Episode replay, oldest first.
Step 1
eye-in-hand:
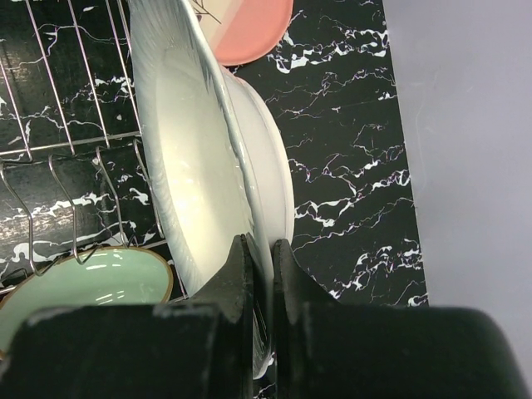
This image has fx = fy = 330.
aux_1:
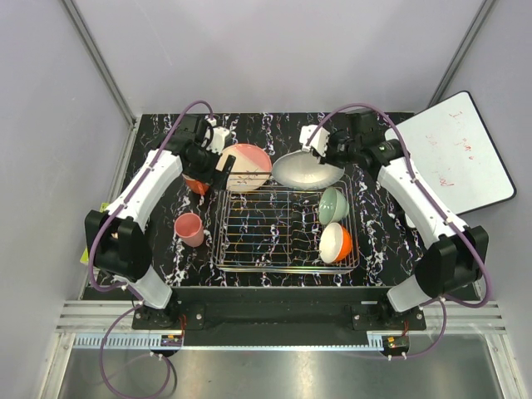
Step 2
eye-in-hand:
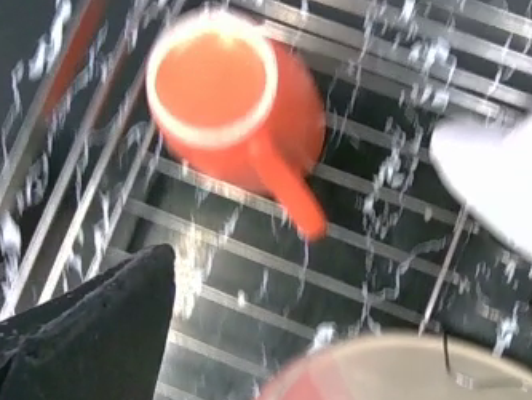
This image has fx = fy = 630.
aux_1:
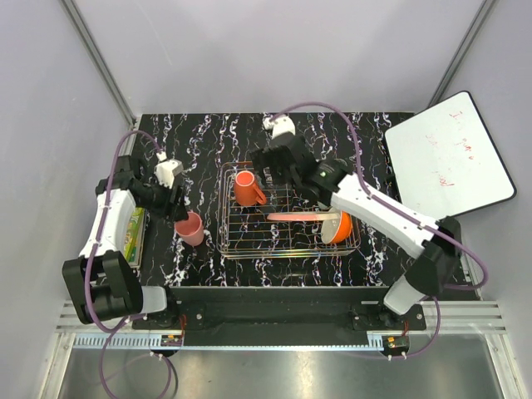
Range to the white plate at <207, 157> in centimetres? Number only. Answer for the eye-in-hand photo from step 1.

21.4

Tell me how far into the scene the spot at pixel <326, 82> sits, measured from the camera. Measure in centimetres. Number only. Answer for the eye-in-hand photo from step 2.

39.8

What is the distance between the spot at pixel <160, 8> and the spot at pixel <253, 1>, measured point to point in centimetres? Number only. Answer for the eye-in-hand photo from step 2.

6.2

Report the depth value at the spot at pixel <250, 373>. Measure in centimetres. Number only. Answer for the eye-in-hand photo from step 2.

38.8

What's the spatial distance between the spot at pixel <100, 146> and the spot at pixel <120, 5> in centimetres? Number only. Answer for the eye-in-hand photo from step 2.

9.5

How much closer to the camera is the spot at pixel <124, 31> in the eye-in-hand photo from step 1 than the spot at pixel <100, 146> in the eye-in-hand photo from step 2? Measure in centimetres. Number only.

9.9

